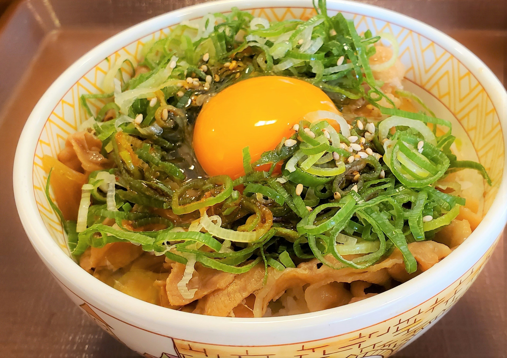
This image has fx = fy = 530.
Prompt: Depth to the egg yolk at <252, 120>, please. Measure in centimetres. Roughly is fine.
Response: 15cm

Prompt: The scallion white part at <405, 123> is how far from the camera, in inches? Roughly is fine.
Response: 6in

